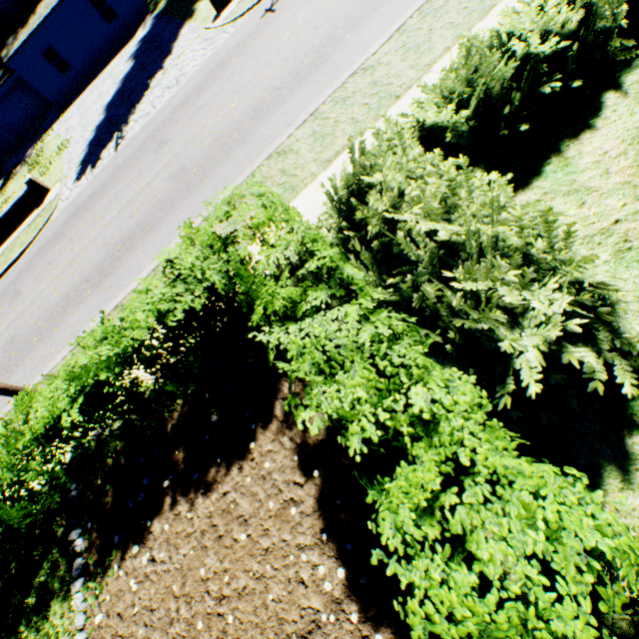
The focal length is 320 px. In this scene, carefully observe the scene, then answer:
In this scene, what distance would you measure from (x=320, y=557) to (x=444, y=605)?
8.17 ft

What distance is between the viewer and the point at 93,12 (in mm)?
22594

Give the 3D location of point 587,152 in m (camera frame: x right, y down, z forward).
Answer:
(3.54, -2.21, 4.21)

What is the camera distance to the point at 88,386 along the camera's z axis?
453 cm

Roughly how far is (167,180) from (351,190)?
8.11m

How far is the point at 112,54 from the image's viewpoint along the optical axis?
23.9m

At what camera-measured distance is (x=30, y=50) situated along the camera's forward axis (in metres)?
22.3

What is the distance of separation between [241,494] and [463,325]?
3.78 m

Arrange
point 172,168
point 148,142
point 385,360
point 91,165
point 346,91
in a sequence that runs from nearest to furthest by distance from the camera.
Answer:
1. point 385,360
2. point 346,91
3. point 172,168
4. point 148,142
5. point 91,165

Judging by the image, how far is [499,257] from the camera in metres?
3.04

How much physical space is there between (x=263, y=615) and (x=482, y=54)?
776cm

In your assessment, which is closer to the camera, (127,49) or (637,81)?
(637,81)

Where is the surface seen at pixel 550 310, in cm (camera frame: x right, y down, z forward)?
(183, -8, 253)

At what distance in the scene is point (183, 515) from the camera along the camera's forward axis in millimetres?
4840

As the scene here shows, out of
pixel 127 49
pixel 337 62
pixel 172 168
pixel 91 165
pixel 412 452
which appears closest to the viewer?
pixel 412 452

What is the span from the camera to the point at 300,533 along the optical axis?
3955mm

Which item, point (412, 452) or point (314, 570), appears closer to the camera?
point (412, 452)

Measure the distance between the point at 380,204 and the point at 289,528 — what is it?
4200mm

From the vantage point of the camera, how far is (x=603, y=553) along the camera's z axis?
75.1 inches

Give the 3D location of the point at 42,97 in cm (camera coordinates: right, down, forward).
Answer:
(-2374, -1903, 2738)

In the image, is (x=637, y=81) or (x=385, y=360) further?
(x=637, y=81)

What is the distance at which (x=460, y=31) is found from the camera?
20.5 feet

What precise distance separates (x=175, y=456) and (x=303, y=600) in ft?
9.75
